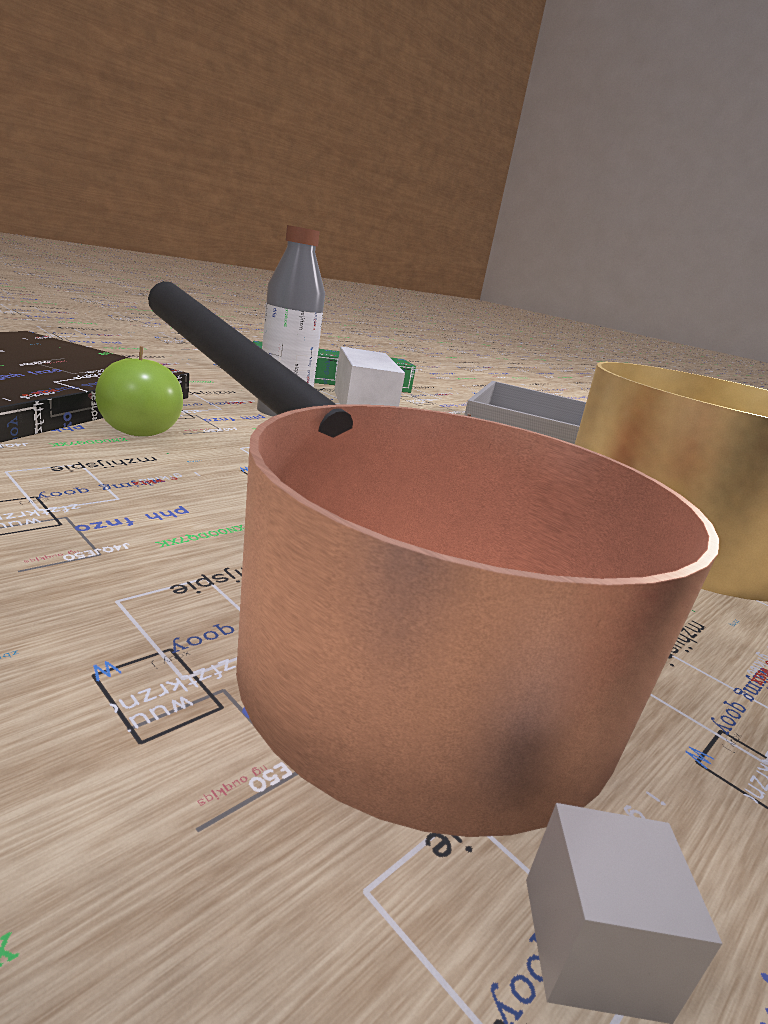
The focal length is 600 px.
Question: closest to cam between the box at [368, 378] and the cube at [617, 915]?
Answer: The cube is nearer.

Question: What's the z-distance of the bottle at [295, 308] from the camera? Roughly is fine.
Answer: Somewhere near 550 mm.

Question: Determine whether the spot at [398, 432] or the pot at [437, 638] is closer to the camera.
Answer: the pot at [437, 638]

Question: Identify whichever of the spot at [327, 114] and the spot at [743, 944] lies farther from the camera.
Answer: The spot at [327, 114], it's more distant.

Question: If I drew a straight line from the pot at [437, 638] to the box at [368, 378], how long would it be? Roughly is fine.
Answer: My estimate is 500 mm.

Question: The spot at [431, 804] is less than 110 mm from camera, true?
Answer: Nope.

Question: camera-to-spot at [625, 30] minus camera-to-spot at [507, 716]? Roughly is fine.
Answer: The spot at [625, 30] sits 3300 mm further back.

